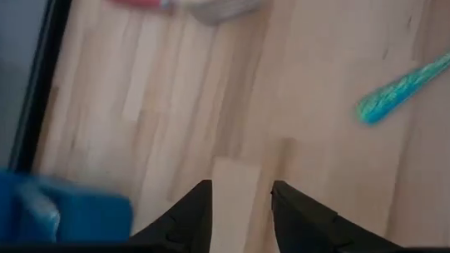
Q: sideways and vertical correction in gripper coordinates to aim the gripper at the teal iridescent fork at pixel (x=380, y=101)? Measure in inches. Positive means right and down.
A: 3.9, -0.9
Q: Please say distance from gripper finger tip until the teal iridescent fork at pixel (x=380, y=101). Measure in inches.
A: 5.3
